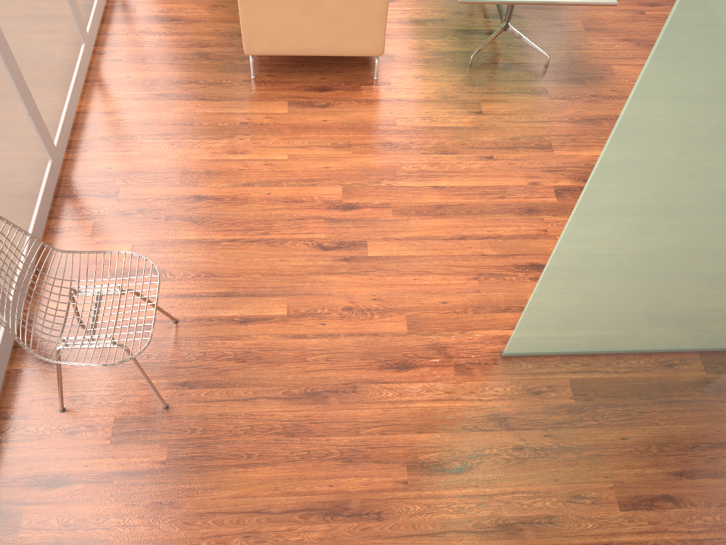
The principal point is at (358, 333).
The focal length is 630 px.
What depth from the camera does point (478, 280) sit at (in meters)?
3.21

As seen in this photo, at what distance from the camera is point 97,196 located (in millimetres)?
3383

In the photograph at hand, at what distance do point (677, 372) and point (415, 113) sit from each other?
2126 millimetres

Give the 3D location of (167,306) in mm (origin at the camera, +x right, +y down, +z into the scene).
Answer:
(-925, -128, 3034)

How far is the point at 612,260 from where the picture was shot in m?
2.38

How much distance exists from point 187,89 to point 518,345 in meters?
2.58

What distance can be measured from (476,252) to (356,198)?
732 millimetres

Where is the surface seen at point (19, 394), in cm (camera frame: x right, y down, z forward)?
(-149, 27, 276)

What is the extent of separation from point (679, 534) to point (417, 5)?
3819mm

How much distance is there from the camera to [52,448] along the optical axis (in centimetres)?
263

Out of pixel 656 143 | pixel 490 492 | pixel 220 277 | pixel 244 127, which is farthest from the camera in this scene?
pixel 244 127

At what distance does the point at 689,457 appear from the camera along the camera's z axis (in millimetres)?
2757

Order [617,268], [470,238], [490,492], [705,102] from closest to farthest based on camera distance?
[705,102], [617,268], [490,492], [470,238]

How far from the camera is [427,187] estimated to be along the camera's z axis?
11.6 feet

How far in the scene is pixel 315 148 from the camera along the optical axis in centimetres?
366

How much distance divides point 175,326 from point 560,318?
1768 mm

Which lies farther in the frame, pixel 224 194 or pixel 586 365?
pixel 224 194

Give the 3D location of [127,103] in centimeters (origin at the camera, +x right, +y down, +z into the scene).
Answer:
(-140, -139, 378)

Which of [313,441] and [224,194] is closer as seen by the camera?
[313,441]

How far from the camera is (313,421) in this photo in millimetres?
2759

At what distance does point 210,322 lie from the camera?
3.00 meters

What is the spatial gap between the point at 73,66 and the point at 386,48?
1.97 metres

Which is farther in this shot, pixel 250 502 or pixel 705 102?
pixel 250 502
